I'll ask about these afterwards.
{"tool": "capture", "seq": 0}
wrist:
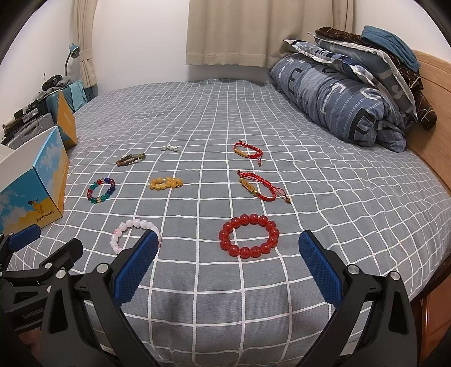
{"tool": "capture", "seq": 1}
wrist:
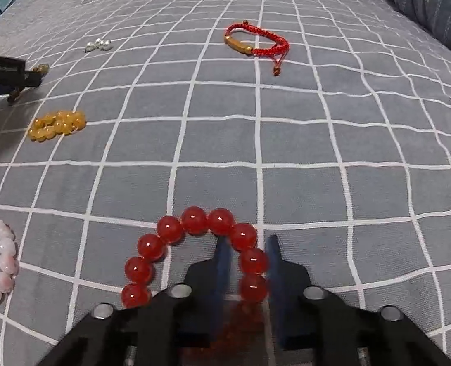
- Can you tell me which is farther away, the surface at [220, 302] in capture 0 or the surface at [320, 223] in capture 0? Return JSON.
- {"result": "surface at [320, 223] in capture 0"}
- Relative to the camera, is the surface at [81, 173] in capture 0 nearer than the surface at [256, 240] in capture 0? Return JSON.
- {"result": false}
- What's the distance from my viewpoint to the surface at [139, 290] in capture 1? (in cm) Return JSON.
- {"result_cm": 10.5}
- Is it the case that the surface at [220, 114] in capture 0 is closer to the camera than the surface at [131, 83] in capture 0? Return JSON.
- {"result": true}
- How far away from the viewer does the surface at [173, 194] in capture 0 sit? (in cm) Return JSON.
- {"result_cm": 27.3}
